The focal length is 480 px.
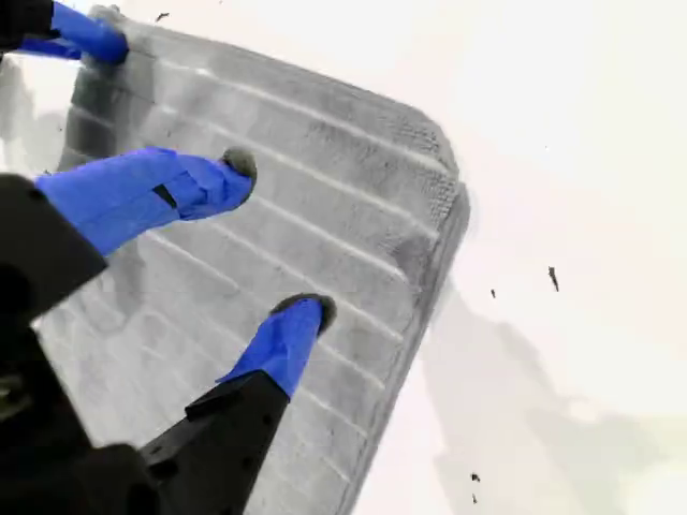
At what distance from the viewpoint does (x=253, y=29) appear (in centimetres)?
24.1

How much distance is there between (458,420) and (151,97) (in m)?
0.242

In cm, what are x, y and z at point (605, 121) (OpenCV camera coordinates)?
(8.4, -4.4, 15.8)

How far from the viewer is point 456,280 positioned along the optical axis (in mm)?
196

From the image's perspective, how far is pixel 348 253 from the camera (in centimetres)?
21.9

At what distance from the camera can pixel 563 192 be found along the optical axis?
169 millimetres

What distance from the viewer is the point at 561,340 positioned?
7.02 inches

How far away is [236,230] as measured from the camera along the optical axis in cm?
25.1

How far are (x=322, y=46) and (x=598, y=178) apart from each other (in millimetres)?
130

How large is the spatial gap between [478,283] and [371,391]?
0.229ft

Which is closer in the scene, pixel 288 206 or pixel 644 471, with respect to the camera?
pixel 644 471

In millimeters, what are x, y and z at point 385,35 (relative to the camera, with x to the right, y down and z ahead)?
(16, -91, 200)

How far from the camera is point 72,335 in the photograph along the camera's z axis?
33.1 cm

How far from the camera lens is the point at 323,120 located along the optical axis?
222 millimetres

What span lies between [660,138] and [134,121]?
0.892 feet

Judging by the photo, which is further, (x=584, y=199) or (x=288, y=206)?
(x=288, y=206)

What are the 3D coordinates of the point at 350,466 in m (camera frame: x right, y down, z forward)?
(0.001, 0.098, 0.229)

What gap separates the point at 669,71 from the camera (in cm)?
14.6

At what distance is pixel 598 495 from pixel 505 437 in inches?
1.42

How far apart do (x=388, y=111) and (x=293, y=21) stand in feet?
0.222
